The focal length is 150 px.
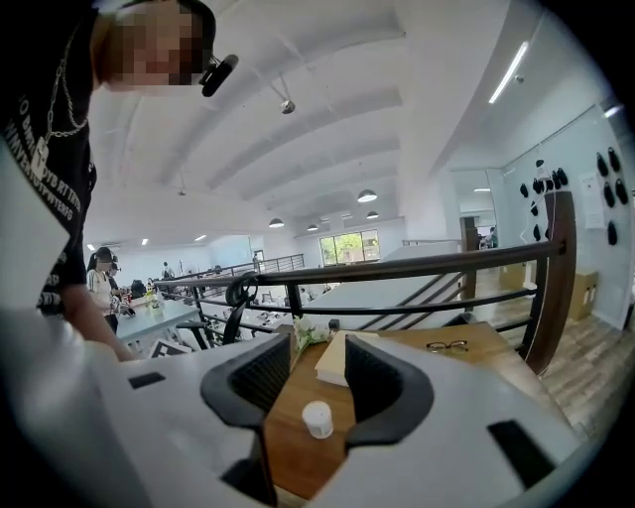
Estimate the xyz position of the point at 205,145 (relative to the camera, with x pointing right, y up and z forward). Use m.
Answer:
(-2.358, 2.449, 2.275)

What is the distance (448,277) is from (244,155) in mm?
4743

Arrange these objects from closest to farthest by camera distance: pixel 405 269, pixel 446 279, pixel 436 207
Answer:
pixel 405 269
pixel 446 279
pixel 436 207

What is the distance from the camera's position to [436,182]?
225.3 cm

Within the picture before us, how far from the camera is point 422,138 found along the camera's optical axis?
1.728 m

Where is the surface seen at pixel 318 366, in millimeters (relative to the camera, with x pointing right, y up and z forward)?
(5, -316, 395)

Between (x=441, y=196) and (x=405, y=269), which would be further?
(x=441, y=196)

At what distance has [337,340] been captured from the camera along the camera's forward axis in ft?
1.676

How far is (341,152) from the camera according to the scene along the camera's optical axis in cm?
352.2

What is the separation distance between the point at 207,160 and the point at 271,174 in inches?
73.26

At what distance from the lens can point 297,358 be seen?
0.490m

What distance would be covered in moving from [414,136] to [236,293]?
3517mm

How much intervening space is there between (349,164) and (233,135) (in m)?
3.157

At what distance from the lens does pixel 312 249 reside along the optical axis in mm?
6372

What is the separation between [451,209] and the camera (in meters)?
2.191

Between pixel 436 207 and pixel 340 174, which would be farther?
pixel 340 174

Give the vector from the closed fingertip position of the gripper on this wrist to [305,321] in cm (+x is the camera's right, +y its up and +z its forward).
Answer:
(-4.5, -20.7, 50.5)

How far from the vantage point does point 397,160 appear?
3767 millimetres

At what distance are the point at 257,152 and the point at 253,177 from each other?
3.807 ft

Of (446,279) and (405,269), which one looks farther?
(446,279)

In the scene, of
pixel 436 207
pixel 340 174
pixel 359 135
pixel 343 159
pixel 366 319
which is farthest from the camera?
pixel 340 174

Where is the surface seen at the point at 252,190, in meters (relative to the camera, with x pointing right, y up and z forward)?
(-2.307, 2.527, 4.820)

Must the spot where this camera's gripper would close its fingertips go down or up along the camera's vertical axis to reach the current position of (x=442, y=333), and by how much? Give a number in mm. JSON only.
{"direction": "down", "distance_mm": 229}

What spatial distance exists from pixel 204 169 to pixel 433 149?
16.200 feet

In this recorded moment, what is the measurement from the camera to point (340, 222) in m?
5.746

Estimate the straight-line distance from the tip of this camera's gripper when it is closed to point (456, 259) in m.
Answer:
0.702

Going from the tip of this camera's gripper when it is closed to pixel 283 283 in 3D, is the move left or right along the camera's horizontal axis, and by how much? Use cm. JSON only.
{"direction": "left", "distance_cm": 18.7}
